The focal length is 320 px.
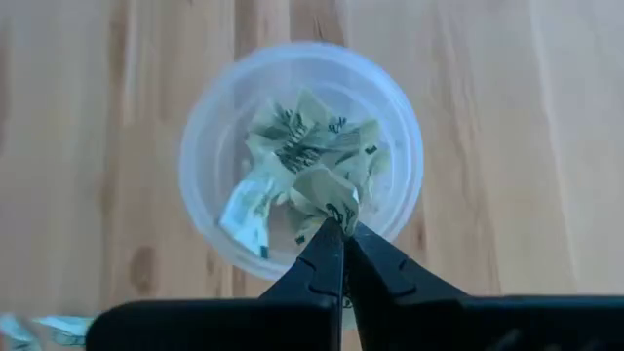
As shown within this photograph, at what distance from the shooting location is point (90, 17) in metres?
0.27

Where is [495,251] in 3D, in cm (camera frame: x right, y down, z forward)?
(11.9, 5.0, 21.1)

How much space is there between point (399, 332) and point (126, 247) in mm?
232

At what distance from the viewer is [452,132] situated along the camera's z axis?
0.23m

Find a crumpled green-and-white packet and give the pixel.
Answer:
(327, 196)

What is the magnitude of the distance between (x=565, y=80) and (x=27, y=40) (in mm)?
430

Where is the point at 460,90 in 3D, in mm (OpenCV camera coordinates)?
(106, -64, 233)

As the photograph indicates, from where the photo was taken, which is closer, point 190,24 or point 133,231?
point 133,231

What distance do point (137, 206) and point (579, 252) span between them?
309 mm

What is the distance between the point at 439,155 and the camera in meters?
0.23

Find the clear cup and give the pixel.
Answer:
(303, 157)

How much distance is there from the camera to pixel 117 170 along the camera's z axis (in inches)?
9.42

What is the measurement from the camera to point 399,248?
0.22 meters

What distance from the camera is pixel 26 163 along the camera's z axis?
0.24 metres

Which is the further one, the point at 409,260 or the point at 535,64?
the point at 535,64

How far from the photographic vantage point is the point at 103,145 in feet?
0.80

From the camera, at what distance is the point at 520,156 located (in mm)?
221

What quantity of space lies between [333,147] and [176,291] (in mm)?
156

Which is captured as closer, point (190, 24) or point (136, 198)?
point (136, 198)
